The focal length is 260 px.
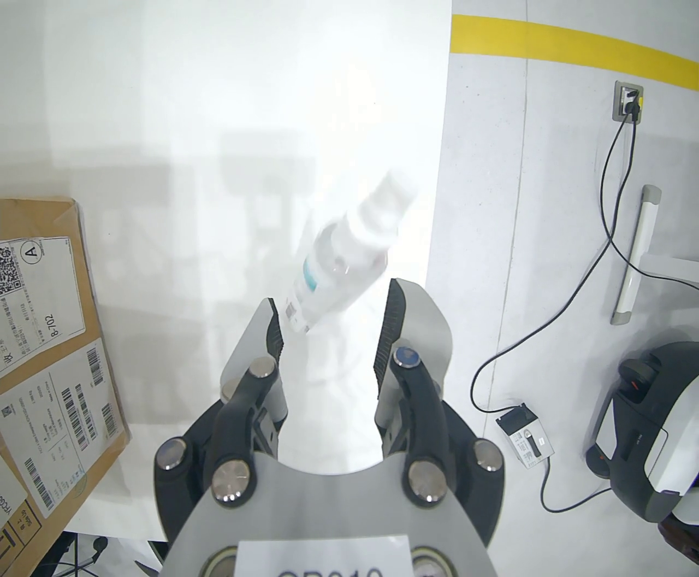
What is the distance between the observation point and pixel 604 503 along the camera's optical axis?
3.907 ft

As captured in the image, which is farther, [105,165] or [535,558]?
[535,558]

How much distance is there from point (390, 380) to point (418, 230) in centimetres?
15.6

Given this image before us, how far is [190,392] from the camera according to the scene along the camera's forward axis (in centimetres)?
24.8

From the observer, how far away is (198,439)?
0.240 feet

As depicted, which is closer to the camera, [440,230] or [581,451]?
[440,230]

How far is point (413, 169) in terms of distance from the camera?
0.641ft

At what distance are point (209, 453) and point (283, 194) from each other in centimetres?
17.5

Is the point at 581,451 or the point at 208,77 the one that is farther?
the point at 581,451

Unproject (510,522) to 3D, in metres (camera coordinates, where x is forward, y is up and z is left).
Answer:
(1.148, -1.053, -0.783)

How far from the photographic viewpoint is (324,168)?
0.632ft

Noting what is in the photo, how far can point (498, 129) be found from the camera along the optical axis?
2.336 feet

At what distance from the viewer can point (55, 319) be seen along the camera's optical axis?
0.578ft

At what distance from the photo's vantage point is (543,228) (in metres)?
0.80

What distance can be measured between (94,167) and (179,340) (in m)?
0.15

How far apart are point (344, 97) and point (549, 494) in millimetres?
1697

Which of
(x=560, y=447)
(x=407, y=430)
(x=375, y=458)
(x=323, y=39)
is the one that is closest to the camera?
(x=407, y=430)

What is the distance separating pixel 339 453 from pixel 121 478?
0.798ft

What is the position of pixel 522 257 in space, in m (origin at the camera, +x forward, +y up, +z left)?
(0.820, 0.112, -0.583)

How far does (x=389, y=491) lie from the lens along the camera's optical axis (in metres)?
0.06

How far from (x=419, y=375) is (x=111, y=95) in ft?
0.87

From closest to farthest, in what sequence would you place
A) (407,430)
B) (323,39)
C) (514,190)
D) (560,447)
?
(407,430) < (323,39) < (514,190) < (560,447)

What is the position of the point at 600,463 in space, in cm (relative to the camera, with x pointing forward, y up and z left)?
(102.0, -71.7, -110.0)
